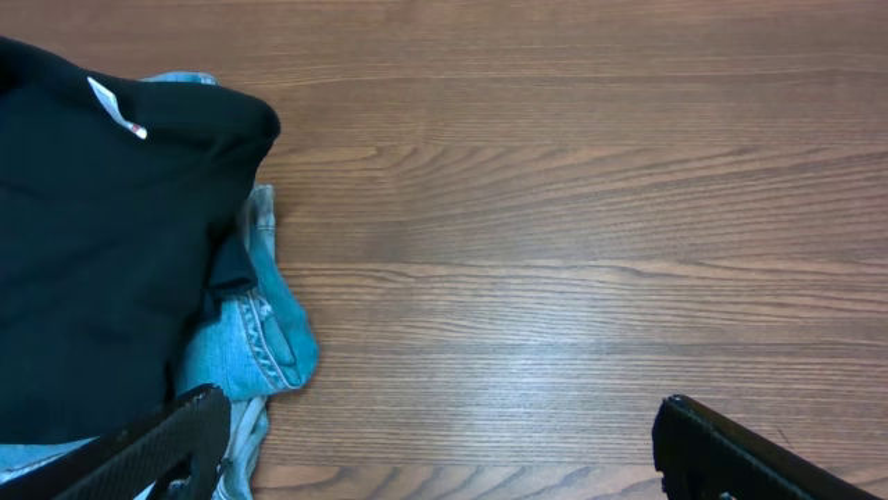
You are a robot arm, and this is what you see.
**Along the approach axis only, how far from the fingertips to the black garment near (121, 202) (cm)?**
approximately 17.9 centimeters

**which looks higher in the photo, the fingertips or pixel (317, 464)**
the fingertips

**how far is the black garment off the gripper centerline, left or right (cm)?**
19.2 centimeters to the left

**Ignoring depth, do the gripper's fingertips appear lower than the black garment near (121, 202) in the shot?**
yes

